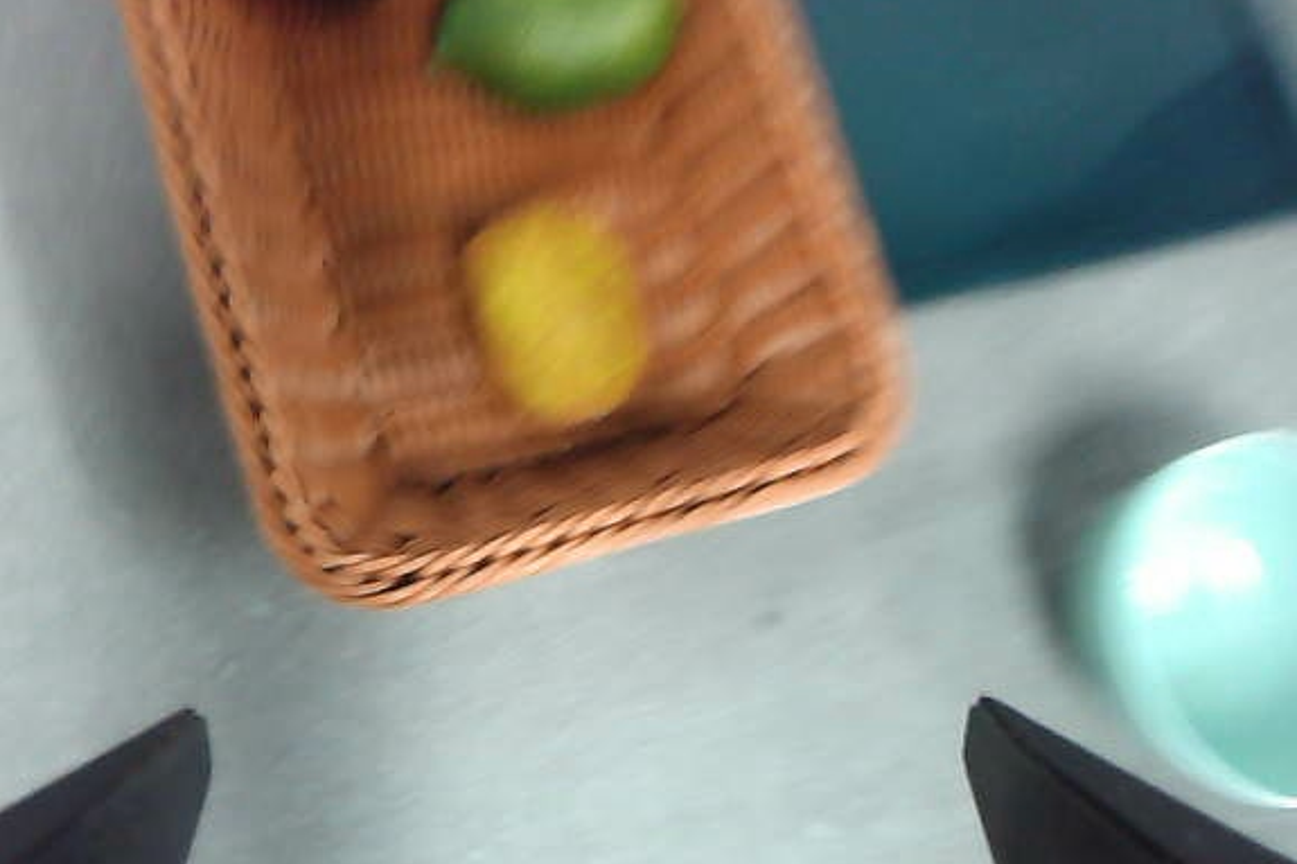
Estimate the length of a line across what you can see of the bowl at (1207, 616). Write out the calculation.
Real span ≈ 10.8 cm
Edges: (1181, 459), (1181, 768)
Span in pixels = 768 - 459 = 309 px
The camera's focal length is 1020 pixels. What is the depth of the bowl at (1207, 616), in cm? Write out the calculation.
Distance from the camera = focal length × real span / span in pixels = 1020 × 10.8 / 309 = 35.7 cm
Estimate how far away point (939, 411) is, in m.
0.386
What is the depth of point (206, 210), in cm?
29.0
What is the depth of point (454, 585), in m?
0.289
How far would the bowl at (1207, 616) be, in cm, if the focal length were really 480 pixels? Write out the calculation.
Distance from the camera = focal length × real span / span in pixels = 480 × 10.8 / 309 = 16.8 cm
